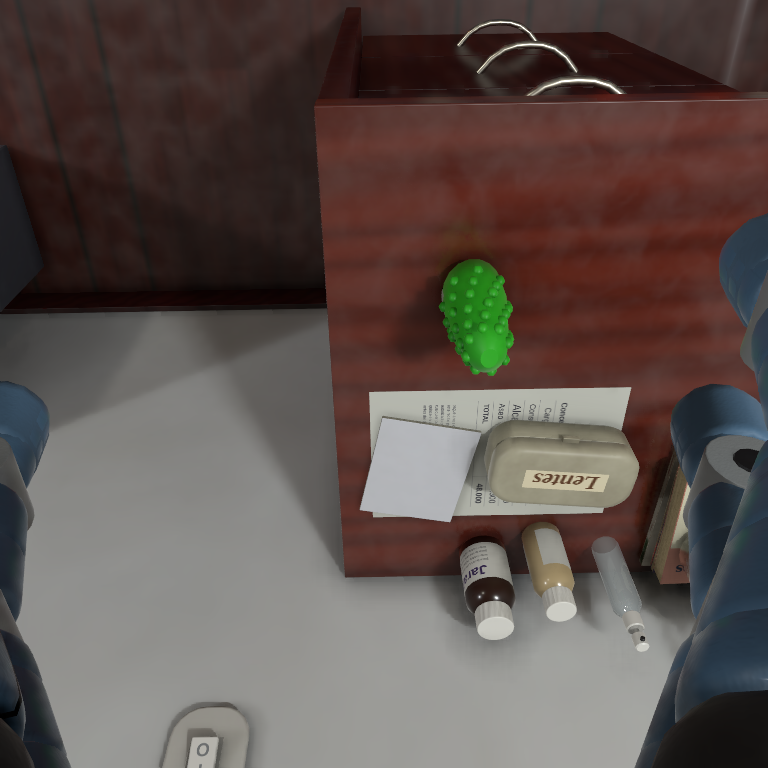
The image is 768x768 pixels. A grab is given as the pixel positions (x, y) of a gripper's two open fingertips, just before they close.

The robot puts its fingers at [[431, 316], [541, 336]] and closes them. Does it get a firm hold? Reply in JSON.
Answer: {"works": true}

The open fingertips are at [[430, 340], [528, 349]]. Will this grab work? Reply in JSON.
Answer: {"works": true}

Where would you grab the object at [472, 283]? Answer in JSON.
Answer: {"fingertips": [[439, 339], [523, 316]]}

